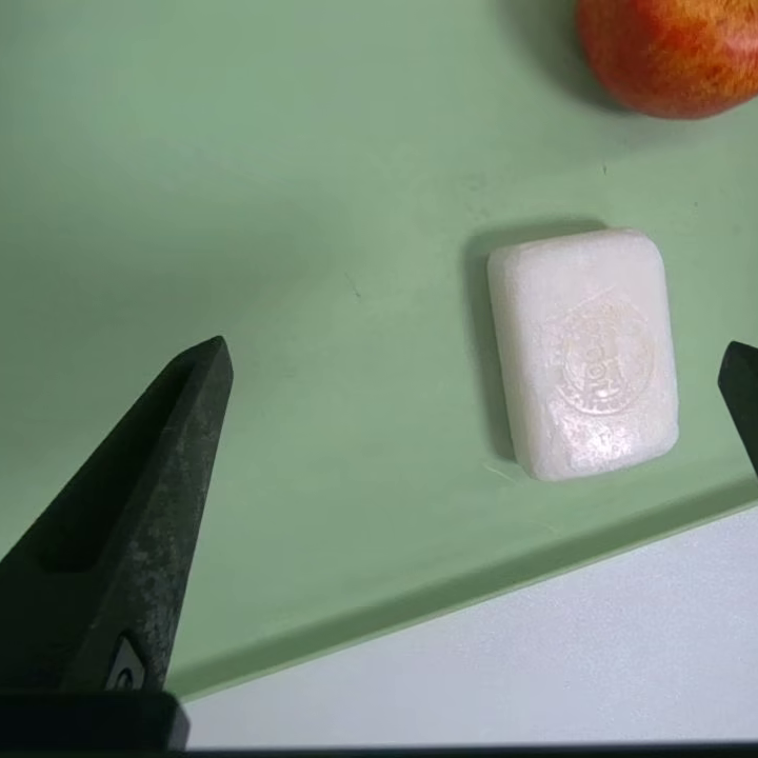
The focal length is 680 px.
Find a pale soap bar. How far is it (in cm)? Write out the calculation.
Pixel: (576, 285)
Endpoints: (570, 236), (605, 470)
Apparent span = sqrt((605 - 570)^2 + (470 - 236)^2) = 237 px
Actual span ≈ 8.4 cm
Depth = focal length * actual span / apparent span = 680 * 8.4 / 237 = 24.1 cm
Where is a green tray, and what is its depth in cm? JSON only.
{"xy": [94, 180], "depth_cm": 22.5}
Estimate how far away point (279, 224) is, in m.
0.239
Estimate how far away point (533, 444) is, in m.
0.242
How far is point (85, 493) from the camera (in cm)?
8.5
